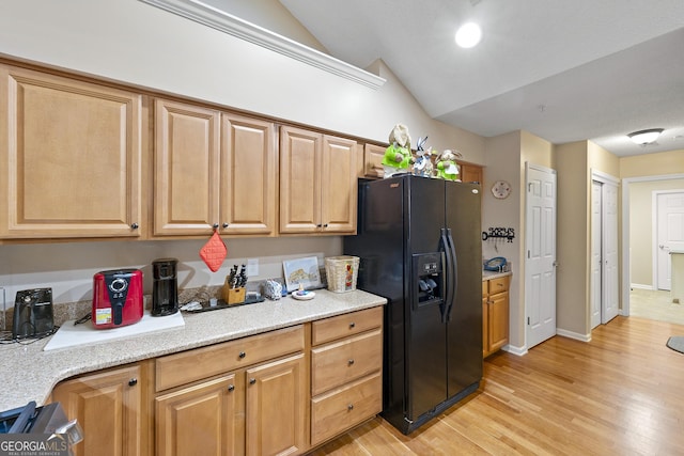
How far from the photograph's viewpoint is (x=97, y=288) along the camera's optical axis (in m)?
1.40

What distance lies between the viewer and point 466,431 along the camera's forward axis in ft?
6.52

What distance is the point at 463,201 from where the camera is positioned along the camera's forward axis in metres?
2.29

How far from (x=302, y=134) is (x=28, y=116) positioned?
1.35m

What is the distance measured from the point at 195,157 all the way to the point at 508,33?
7.19ft

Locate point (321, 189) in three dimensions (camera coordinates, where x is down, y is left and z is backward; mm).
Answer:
(-283, 153, -2109)

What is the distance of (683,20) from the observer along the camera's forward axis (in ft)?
5.12

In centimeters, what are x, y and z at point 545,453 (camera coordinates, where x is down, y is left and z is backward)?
(141, -127, -180)

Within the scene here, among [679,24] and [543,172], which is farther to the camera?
[543,172]

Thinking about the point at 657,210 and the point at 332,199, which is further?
the point at 657,210

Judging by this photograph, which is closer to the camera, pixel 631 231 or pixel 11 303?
pixel 11 303

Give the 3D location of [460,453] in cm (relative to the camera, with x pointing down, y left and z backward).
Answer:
(142, -74, -180)

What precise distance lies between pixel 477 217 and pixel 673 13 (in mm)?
1529

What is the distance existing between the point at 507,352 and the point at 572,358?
25.1 inches

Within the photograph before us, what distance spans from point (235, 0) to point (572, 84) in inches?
101

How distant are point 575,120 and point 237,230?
133 inches

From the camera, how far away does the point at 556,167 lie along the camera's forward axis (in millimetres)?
3771

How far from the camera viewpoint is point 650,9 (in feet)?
5.18

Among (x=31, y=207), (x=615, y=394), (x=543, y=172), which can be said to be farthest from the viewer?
(x=543, y=172)

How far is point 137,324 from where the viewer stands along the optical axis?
1.49m

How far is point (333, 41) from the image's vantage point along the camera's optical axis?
2430 mm

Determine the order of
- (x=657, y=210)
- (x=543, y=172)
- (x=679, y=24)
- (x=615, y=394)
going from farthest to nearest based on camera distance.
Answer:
(x=657, y=210) > (x=543, y=172) > (x=615, y=394) > (x=679, y=24)

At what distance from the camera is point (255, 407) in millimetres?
1508
